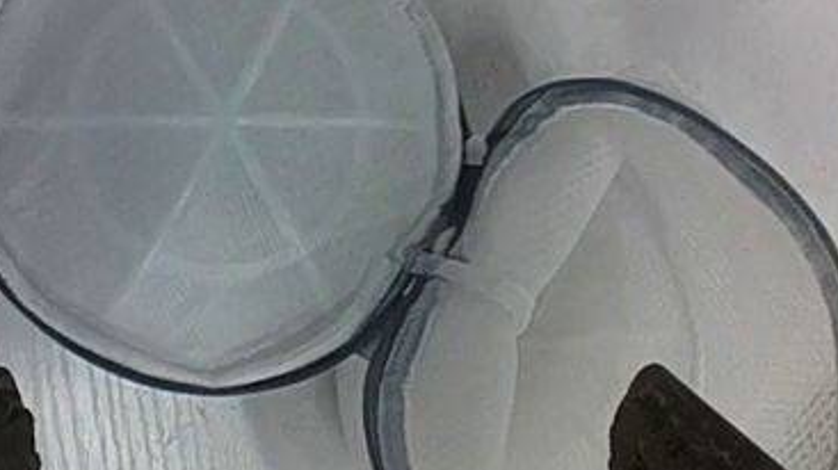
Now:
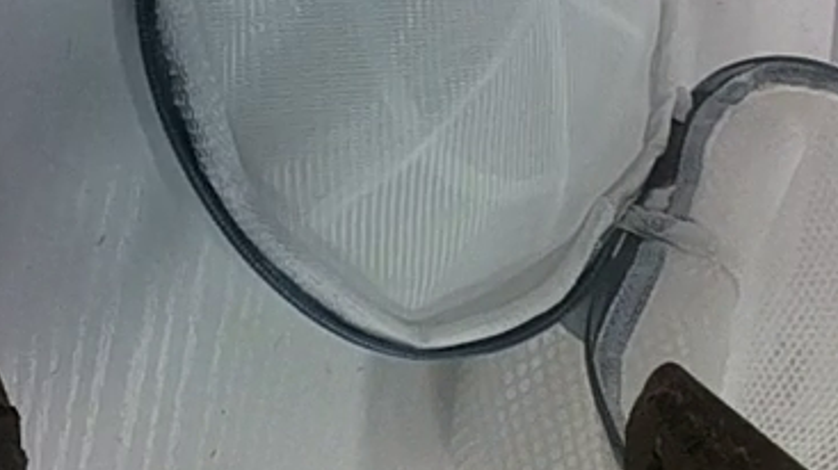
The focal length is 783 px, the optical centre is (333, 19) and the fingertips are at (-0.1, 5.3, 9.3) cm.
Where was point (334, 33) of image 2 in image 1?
[70, 204]
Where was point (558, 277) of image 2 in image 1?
[344, 320]
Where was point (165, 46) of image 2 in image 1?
out of view
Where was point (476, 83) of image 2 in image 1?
[175, 209]
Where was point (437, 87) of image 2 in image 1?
[147, 218]
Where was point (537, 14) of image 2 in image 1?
[221, 148]
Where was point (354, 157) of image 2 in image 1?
[104, 274]
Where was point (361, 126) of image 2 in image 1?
[101, 255]
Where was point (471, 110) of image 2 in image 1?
[180, 227]
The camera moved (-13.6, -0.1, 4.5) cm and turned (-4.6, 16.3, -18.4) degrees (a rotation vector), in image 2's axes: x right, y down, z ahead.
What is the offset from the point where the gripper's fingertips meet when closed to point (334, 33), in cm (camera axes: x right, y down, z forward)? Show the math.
Same point in image 1: (70, 204)
Lens distortion: noticeable, but triangulation still works here
Corrected for the turn = (70, 204) rotated by (4.6, -16.3, 18.4) degrees = (-248, 19)
Shift in x = -248 - 334 = -582 px
Pixels from centre = -248 - 333 = -581 px
Depth = (focal length * move right - pixels from centre * move ahead) / shift = (783 * (-13.6) - (-581) * 4.5) / (-582) = (-10648.8 - (-2614.5)) / (-582) = -8034.3 / (-582) = 13.8 cm
Right of the camera = (x - centre x) * depth / focal length = (334 - 333) * 13.8 / 783 = 0.0 cm
Down from the camera = (y - centre y) * depth / focal length = (33 - 19) * 13.8 / 783 = 0.2 cm
Offset = (right, down, depth) - fingertips = (0.0, 0.2, 13.8) - (-0.1, 5.3, 9.3) = (0.1, -5.1, 4.5) cm
Between the fingers? no
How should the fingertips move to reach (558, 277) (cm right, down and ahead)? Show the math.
Same point in image 1: (344, 320)
Lens distortion: noticeable, but triangulation still works here
Corrected for the turn = (344, 320) rotated by (4.6, -16.3, 18.4) degrees = (32, 216)
Shift in x = 32 - 558 = -526 px
Pixels from centre = 32 - 333 = -301 px
Depth = (focal length * move right - pixels from centre * move ahead) / shift = (783 * (-13.6) - (-301) * 4.5) / (-526) = (-10648.8 - (-1354.5)) / (-526) = -9294.3 / (-526) = 17.7 cm
Right of the camera ≈ 5.4 cm
Down from the camera ≈ 6.2 cm
Offset = (right, down, depth) - fingertips = (5.4, 6.2, 17.7) - (-0.1, 5.3, 9.3) = (5.5, 0.9, 8.4) cm
Between the fingers? no
